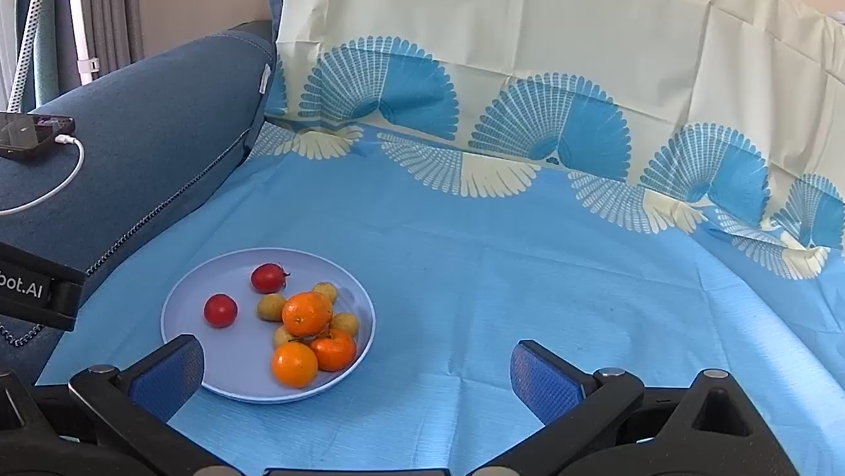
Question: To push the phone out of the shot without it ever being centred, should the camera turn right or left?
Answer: right

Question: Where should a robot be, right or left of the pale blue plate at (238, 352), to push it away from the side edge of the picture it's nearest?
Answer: left

